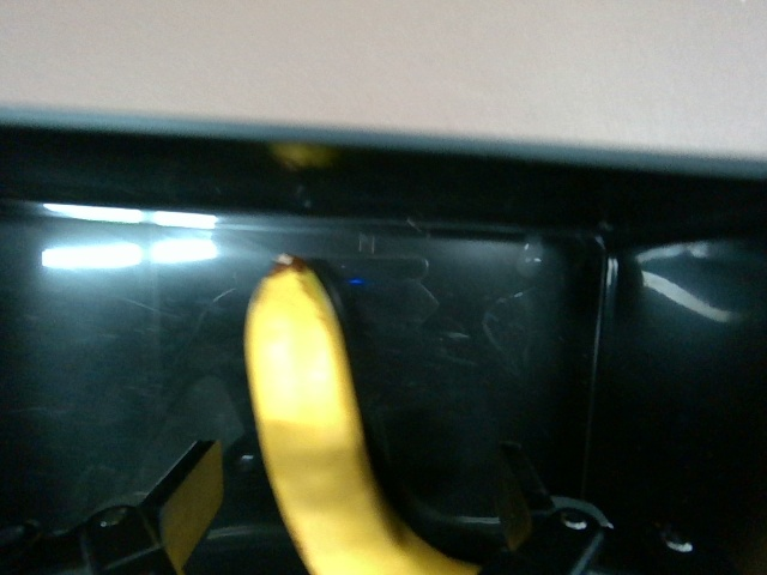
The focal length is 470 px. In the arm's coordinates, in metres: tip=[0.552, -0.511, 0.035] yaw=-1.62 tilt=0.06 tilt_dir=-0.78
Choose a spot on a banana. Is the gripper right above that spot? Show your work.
Banana: pixel (306, 419)
Spot straight below the gripper: (358, 465)
Offset right in the image ≈ -0.018 m
Offset up in the image ≈ 0.018 m
Image right, in the arm's axes = (cos(yaw), sin(yaw)) = (cos(-1.62), sin(-1.62)) = (-0.049, -0.999)
Image up, in the arm's axes = (-sin(yaw), cos(yaw)) = (0.999, -0.049)
Move = offset right * image right + offset up * image up = -0.018 * (-0.049, -0.999) + 0.018 * (0.999, -0.049) = (0.019, 0.017) m
Goal = tip + move = (0.552, -0.511) + (0.019, 0.017) = (0.571, -0.494) m
Length of the move = sqrt(0.019^2 + 0.017^2) = 0.025 m
Lined up (within 0.02 m)? 0.025 >= 0.02, so no
